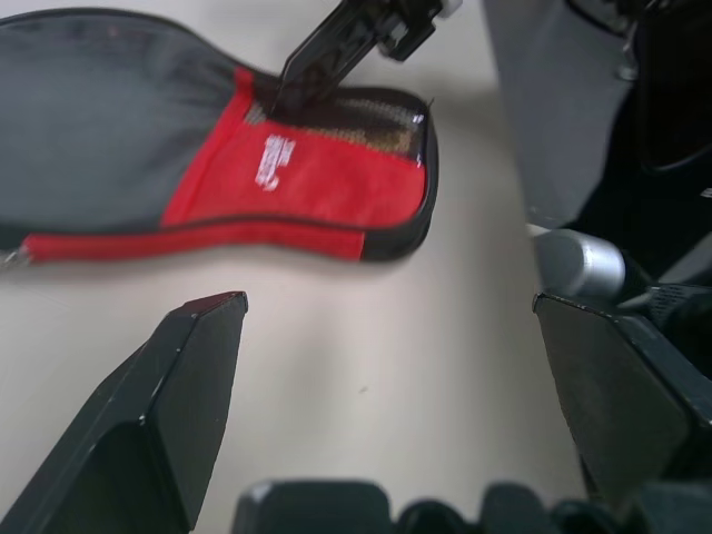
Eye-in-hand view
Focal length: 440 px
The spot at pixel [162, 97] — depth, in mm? Approx. 246 mm.
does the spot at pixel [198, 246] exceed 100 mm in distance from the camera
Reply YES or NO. YES.
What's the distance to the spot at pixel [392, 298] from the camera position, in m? Approx. 0.201 m.
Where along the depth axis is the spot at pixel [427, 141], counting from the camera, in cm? Approx. 23.3 cm.
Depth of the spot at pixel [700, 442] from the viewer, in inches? Approx. 2.3 in.
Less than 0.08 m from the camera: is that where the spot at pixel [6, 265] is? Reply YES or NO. NO.
